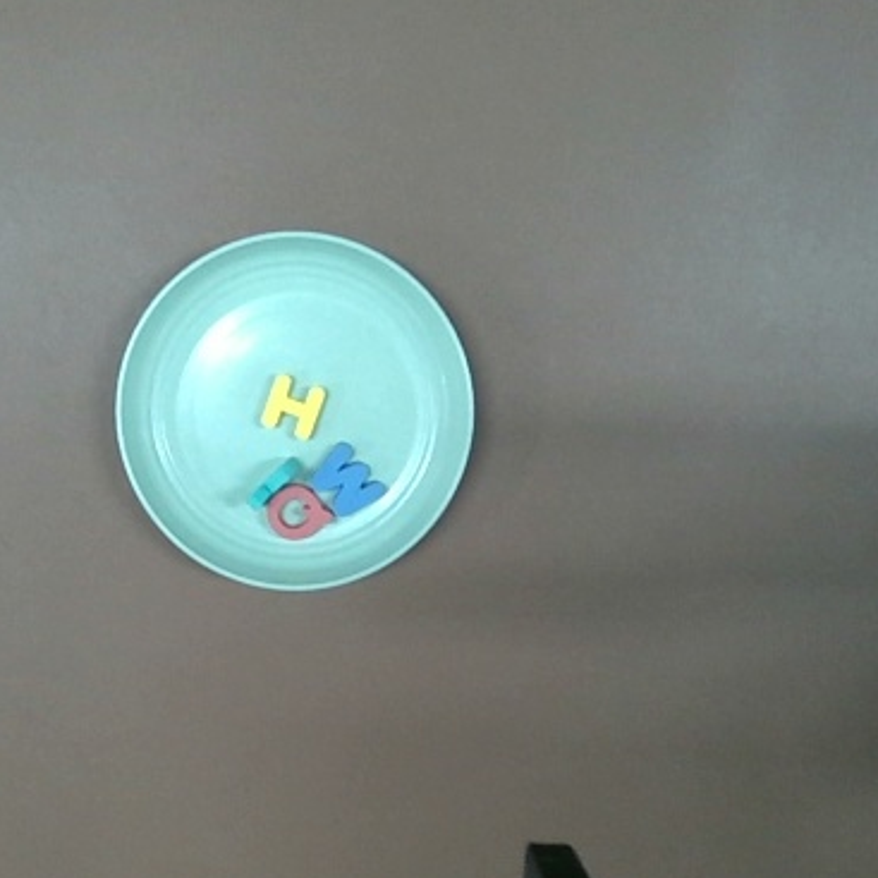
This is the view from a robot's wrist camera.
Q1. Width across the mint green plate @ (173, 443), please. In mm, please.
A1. 200 mm

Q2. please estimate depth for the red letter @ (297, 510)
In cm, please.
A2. 54.7 cm

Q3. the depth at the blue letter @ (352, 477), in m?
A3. 0.541 m

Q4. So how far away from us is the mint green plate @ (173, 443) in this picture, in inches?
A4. 21.2 in

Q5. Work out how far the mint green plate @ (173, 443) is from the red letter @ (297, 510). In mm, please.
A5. 82 mm

